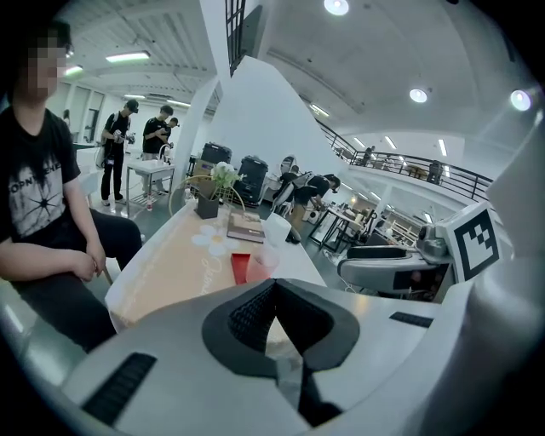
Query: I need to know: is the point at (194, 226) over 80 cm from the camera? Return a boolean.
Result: false
